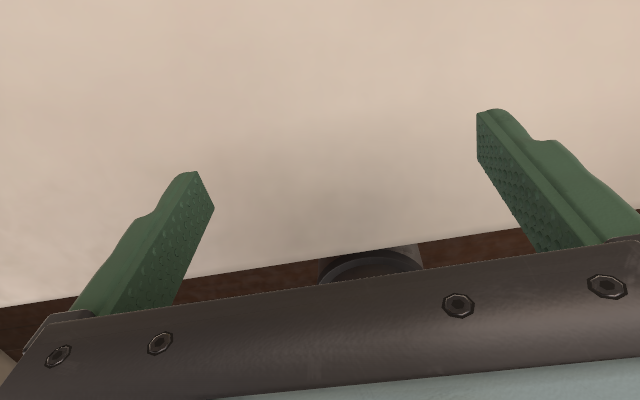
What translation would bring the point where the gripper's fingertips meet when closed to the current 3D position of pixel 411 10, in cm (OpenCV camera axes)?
(4.3, -8.5, 4.6)

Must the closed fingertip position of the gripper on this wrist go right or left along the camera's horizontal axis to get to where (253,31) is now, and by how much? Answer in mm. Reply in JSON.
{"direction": "left", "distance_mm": 42}

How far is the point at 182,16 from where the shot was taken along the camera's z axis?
20.3cm

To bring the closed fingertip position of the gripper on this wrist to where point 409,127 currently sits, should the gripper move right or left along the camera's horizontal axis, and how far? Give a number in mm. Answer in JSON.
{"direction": "right", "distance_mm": 50}

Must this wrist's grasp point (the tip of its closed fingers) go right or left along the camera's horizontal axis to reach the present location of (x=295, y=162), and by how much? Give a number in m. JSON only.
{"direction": "left", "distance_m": 0.022}

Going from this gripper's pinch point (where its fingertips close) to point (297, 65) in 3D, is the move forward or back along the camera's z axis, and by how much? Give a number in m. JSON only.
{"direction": "forward", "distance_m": 0.064}

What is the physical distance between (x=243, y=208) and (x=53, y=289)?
7.97 inches

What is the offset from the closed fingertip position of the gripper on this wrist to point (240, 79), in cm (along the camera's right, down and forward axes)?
(-5.2, -5.7, 7.0)

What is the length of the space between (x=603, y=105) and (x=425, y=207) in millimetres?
120

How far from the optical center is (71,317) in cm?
9.2

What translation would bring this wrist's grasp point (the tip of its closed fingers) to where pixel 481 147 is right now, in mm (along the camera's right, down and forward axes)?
(53, -5, -16)

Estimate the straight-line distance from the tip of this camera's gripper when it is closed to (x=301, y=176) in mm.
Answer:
108

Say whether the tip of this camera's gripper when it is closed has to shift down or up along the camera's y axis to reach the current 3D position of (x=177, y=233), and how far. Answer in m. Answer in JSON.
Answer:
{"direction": "down", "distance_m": 0.026}

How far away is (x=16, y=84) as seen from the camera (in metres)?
0.228

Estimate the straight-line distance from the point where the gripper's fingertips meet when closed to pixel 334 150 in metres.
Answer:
0.096

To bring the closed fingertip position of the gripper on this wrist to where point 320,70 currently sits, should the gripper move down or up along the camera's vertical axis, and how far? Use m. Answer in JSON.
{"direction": "up", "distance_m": 0.060}

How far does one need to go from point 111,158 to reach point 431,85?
21.3 centimetres

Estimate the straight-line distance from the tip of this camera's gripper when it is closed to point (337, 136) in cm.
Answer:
9.2

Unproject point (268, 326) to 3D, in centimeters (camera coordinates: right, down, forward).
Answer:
(-0.9, 2.1, 6.3)

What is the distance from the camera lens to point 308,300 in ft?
0.215
